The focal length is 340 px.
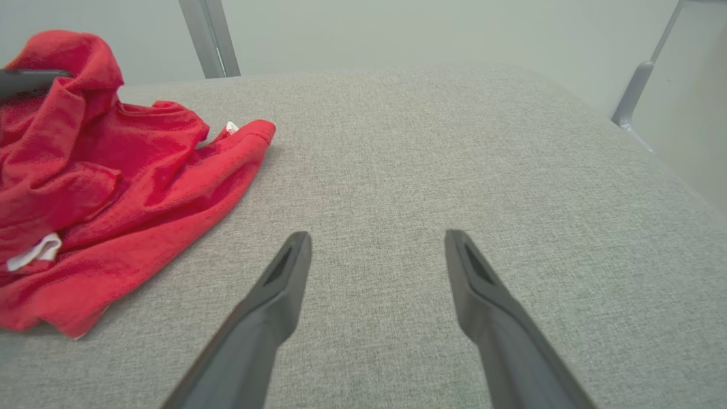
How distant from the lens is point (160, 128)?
0.230 metres

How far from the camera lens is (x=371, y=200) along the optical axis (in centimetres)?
23.2

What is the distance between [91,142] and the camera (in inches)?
7.81

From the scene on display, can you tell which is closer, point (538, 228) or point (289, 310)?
point (289, 310)

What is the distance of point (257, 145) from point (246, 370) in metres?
0.193

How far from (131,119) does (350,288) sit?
18.1 centimetres

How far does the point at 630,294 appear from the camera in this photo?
7.33 inches

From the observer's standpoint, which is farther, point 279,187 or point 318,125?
point 318,125

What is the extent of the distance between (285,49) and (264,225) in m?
0.553

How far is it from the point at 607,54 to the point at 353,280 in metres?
0.873

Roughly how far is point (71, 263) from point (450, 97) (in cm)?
33.1

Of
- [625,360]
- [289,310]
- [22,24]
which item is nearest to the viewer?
[289,310]

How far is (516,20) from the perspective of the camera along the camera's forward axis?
67.0cm

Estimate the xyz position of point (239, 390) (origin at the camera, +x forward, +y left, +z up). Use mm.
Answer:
(62, 24, -35)

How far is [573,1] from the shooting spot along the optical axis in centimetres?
66.6

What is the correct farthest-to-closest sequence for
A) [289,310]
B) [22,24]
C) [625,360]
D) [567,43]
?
[567,43] > [22,24] > [625,360] > [289,310]

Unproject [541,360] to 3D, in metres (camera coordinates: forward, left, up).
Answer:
(0.065, -0.035, -0.031)

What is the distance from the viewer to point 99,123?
7.99 inches

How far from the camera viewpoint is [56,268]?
165 millimetres

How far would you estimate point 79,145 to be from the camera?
0.635 ft

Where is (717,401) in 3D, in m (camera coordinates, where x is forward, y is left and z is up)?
(0.144, -0.164, -0.091)

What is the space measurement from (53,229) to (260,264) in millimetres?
107

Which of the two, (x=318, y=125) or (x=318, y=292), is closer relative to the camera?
(x=318, y=292)
